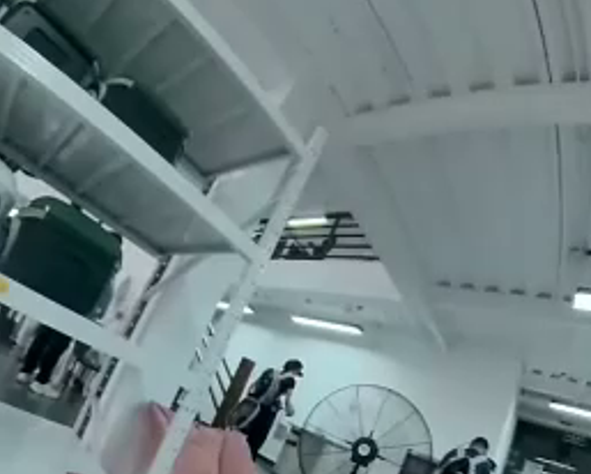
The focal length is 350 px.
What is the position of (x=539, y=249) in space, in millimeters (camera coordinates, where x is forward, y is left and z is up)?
(2670, -1995, -6)

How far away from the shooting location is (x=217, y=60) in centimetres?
107.2

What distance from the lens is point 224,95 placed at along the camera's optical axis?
1.214 meters

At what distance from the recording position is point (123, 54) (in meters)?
1.175

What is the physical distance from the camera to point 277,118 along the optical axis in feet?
4.007

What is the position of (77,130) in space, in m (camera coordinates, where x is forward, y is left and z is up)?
(0.845, 0.560, 0.313)

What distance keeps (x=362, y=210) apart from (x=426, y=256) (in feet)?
3.485

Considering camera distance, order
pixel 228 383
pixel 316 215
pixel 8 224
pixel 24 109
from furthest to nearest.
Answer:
pixel 316 215, pixel 228 383, pixel 24 109, pixel 8 224

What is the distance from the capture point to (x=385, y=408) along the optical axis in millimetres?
2070

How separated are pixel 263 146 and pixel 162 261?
655mm

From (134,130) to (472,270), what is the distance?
10.731 ft

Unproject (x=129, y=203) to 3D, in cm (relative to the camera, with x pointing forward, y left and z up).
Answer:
(115.8, 56.5, 13.6)

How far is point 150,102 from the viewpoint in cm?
98.1

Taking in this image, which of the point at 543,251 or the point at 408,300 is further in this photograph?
the point at 408,300

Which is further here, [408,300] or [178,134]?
[408,300]

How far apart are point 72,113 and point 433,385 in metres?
4.647

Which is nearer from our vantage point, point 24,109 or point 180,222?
point 24,109

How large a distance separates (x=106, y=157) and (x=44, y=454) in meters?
0.966

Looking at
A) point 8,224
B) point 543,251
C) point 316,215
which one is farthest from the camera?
point 316,215

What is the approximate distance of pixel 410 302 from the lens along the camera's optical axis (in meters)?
3.811

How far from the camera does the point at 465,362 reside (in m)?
4.163

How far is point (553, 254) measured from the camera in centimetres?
263.0

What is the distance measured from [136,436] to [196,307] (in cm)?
63.3
